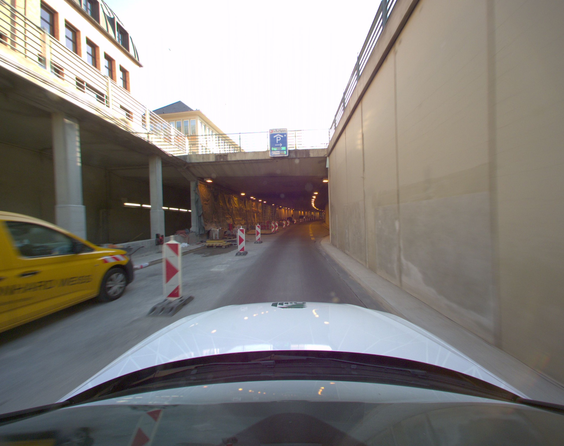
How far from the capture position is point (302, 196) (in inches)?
1144

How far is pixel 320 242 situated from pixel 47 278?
445 inches

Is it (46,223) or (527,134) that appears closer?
(527,134)

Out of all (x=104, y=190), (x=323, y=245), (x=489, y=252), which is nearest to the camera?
(x=489, y=252)

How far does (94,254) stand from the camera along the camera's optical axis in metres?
3.89

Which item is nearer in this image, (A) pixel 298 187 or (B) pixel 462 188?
(B) pixel 462 188

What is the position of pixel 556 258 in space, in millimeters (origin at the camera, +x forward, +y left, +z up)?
(1761, -2262, -305)

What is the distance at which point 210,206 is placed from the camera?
656 inches

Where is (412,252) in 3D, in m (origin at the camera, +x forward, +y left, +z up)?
(3.84, -2.30, -0.56)

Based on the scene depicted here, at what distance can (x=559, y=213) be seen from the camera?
1720mm

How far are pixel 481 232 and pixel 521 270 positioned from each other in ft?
1.75

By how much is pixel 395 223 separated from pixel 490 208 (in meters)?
2.12

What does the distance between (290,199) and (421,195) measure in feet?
102

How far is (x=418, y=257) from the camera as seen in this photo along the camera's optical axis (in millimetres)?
3690

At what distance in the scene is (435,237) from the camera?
3.22 meters

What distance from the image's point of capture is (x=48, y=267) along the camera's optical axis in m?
3.09

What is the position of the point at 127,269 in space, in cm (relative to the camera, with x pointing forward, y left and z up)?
(460, 345, -102)

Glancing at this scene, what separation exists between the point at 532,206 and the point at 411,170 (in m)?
2.02

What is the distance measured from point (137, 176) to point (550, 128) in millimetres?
17414

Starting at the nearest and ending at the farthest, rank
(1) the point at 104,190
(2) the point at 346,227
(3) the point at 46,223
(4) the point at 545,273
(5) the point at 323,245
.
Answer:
(4) the point at 545,273 < (3) the point at 46,223 < (2) the point at 346,227 < (5) the point at 323,245 < (1) the point at 104,190

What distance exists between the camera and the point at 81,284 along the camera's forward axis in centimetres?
357

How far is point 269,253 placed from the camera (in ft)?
32.3

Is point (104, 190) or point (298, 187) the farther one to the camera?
point (298, 187)
